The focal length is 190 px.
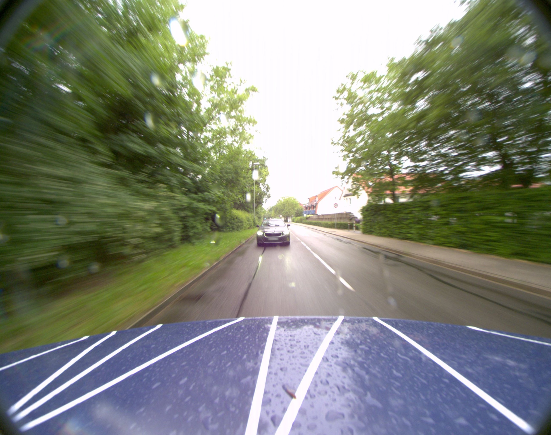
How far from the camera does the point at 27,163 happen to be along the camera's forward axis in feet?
9.56

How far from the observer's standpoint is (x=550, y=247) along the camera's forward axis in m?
5.23

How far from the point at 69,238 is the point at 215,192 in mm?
8449

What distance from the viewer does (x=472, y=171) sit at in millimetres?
11658

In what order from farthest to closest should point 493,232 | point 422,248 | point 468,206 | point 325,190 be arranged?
point 325,190
point 422,248
point 468,206
point 493,232

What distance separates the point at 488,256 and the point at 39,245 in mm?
11068

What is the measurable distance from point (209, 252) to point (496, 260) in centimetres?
1009

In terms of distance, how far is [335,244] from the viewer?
39.8 feet

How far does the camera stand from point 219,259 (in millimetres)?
7125

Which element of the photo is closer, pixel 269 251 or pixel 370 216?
pixel 269 251

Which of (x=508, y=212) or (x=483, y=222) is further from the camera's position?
(x=483, y=222)

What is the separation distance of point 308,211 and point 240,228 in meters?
48.6

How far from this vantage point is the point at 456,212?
793cm

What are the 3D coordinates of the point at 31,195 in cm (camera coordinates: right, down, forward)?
(-305, -30, 240)

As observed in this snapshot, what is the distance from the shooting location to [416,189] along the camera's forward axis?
41.3 ft

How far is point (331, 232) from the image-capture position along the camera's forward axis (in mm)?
20515

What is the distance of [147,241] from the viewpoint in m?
4.93

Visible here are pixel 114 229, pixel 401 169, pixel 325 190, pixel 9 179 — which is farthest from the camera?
pixel 325 190

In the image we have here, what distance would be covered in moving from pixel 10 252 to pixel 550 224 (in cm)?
1073

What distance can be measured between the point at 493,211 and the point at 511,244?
1.13 m

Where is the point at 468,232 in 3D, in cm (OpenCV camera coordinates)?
(726, 48, 733)

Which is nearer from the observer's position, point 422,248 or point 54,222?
point 54,222

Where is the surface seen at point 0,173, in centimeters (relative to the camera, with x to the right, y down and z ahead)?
(-389, -65, 273)
